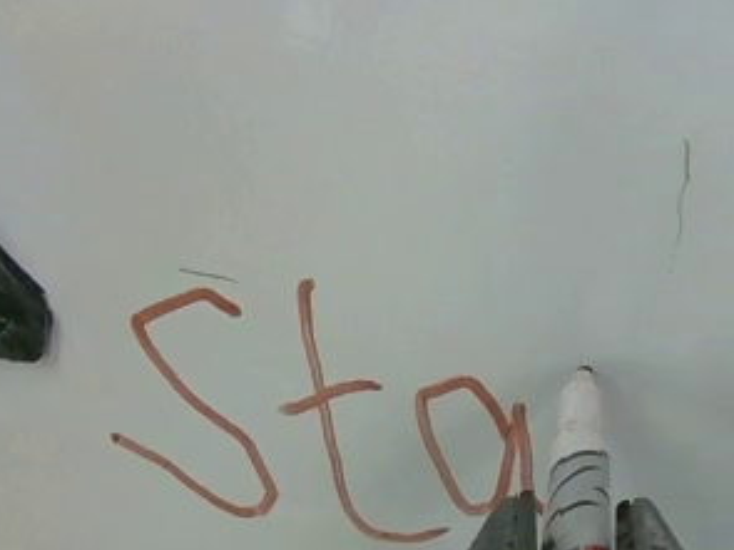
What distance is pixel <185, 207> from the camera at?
Pixel <185, 207> sits about 0.234 m away.

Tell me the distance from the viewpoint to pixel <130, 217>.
It's 0.238 m away.

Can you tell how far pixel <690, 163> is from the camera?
Close to 0.199 m.

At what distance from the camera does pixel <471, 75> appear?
0.205 m or so.

